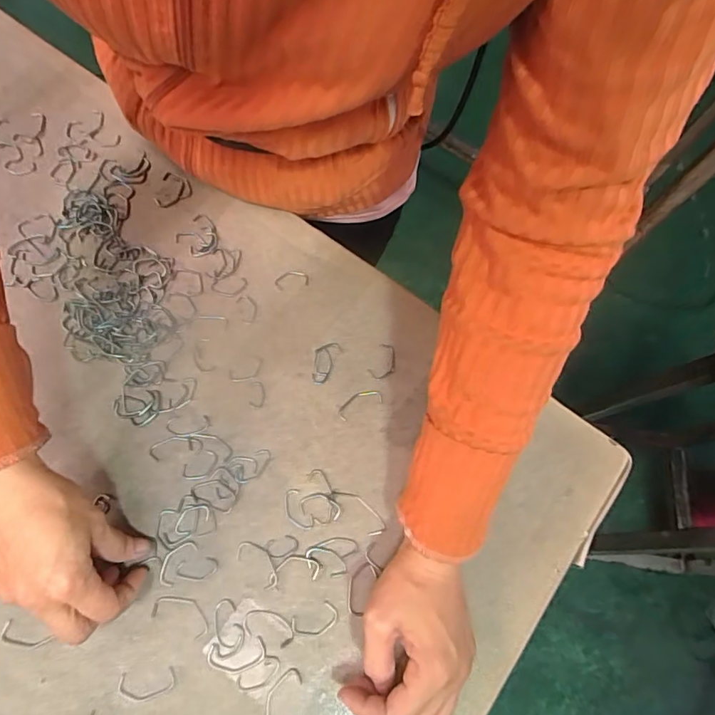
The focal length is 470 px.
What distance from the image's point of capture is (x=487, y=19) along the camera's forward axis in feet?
0.648

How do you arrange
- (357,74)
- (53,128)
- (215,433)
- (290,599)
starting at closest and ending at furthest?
(357,74), (290,599), (215,433), (53,128)

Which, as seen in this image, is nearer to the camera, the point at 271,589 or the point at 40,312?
the point at 271,589

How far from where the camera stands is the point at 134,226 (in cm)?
44.2

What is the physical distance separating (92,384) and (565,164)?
37.3 cm

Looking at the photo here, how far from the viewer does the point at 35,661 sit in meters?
0.307

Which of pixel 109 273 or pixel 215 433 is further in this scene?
pixel 109 273

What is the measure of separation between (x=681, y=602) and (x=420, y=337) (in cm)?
117.9

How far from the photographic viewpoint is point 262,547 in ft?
1.147

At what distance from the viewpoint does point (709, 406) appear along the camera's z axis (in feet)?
3.787

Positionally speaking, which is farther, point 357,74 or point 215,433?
point 215,433

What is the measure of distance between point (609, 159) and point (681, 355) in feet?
5.316

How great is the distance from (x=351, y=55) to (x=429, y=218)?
121.3 cm

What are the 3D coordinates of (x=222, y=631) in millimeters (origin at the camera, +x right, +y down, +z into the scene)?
(-97, 196, 325)

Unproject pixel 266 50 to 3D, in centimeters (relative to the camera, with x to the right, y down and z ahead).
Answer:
(-4.6, -15.1, 23.1)

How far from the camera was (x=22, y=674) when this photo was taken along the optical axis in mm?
303

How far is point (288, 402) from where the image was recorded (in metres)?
0.394

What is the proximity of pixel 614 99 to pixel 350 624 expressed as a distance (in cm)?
34.5

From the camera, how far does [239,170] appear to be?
1.308 ft

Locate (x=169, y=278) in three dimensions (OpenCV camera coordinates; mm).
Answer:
(-176, -73, 425)

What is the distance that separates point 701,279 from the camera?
1606 mm

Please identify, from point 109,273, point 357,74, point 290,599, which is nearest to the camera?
point 357,74

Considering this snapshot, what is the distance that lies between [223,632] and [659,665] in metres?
1.234
